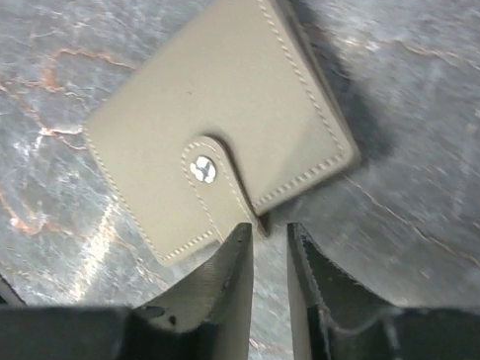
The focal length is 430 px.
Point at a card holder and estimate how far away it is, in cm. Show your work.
Pixel: (218, 135)
Endpoints: (163, 47), (279, 204)
Size in pixels = sqrt((279 - 163)^2 + (204 - 47)^2) = 195 px
Real size: about 7.4 cm
Distance from the camera = focal length * real size / size in pixels = 430 * 7.4 / 195 = 16.3 cm
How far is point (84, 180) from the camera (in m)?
0.218
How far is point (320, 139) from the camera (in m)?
0.134
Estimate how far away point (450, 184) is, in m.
0.138
